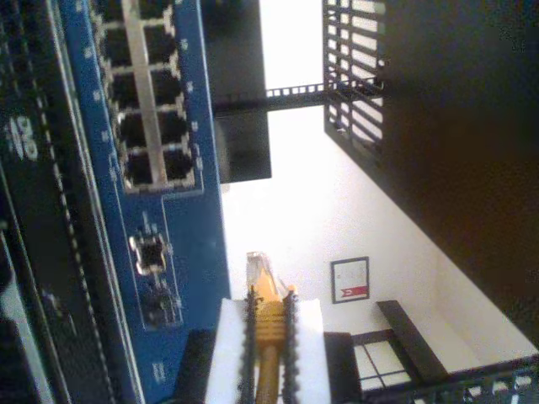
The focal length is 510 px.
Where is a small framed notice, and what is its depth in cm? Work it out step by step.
Location: (349, 273)
Edge pixels: (332, 281), (368, 279)
Span in the image = sqrt((368 - 332)**2 + (281 - 279)**2) = 36 px
Real span ~ 29.3 cm
Depth = focal length * real span / span in the image = 510 * 29.3 / 36 = 415.1 cm
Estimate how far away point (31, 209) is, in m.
0.171
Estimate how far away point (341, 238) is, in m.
3.783
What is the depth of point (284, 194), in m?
3.543
